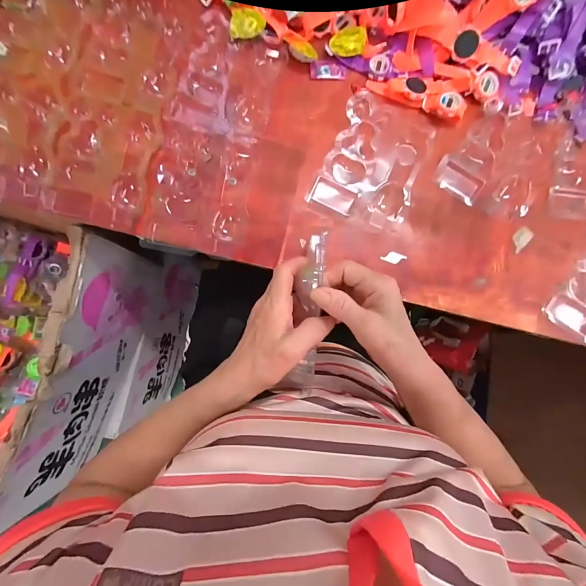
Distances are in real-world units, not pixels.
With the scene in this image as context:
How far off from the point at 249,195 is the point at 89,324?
0.364m

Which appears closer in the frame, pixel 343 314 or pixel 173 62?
pixel 343 314

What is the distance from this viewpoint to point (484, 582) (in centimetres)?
14.2

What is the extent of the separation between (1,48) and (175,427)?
0.584 meters

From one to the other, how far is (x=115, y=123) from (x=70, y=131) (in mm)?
60

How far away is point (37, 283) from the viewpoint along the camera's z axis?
59.7 cm

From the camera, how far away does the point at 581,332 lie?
0.387 metres

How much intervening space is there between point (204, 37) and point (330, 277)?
0.408m

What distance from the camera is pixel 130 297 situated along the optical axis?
61.9 cm

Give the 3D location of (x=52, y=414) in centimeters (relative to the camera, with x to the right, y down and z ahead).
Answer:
(-39.7, 20.1, 47.0)

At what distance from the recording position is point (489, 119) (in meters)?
0.415

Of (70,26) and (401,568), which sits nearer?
(401,568)

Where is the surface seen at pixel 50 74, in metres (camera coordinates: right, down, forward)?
(-0.336, -0.302, 0.394)

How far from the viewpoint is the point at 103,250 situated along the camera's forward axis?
1.623 feet

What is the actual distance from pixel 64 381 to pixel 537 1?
88.2cm

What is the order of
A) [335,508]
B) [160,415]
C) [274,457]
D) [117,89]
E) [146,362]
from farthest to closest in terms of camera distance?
[146,362]
[117,89]
[160,415]
[274,457]
[335,508]

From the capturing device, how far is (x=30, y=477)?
0.473 meters

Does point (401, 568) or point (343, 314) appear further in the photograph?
point (343, 314)

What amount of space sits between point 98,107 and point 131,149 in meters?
0.073

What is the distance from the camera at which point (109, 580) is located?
0.435 ft

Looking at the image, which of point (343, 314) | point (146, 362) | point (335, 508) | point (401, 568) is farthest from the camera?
point (146, 362)

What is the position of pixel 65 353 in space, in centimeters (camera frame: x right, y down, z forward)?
(-35.0, 9.3, 44.0)

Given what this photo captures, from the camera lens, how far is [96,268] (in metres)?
0.480
